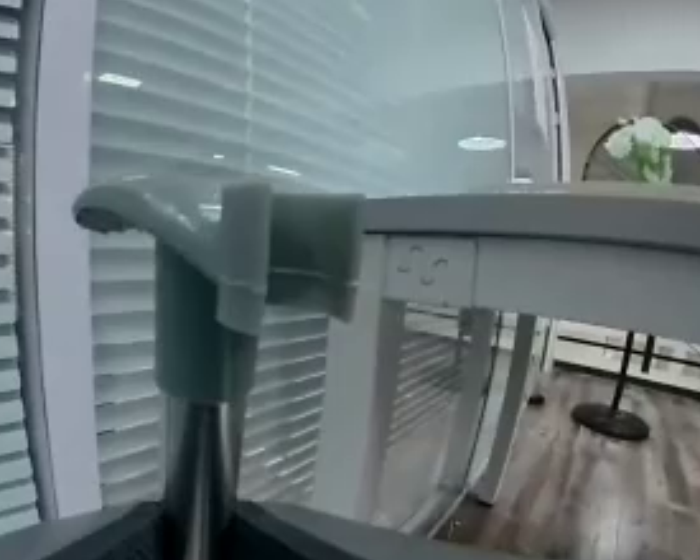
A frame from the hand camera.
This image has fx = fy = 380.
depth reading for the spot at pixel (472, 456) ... 1.10 m
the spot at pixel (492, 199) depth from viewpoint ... 0.25 m
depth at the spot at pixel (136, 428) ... 0.24 m
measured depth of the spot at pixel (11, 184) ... 0.16 m
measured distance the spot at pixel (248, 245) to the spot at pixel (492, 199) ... 0.21 m
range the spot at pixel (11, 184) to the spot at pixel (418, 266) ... 0.27 m
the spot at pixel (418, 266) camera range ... 0.29 m
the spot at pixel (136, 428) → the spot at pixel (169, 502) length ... 0.20 m
